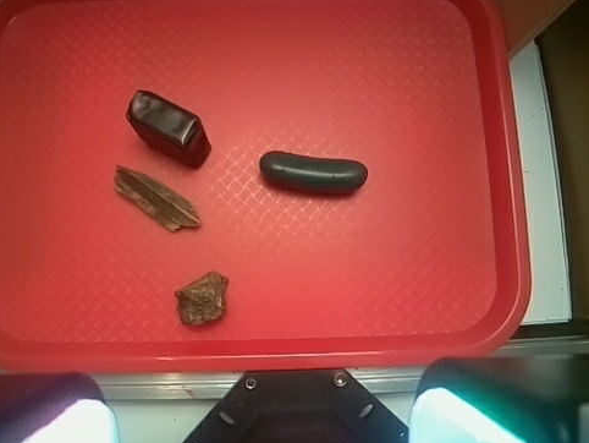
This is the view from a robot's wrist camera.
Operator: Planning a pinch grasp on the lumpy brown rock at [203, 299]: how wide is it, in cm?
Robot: about 3.7 cm
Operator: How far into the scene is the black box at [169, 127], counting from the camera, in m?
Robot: about 0.259 m
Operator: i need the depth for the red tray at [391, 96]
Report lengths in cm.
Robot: about 29.9 cm
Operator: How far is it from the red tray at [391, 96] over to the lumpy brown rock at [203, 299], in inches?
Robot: about 8.0 in
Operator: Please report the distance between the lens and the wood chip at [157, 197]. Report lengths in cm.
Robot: about 28.6 cm
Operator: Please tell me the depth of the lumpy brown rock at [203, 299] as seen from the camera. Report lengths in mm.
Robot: about 269 mm
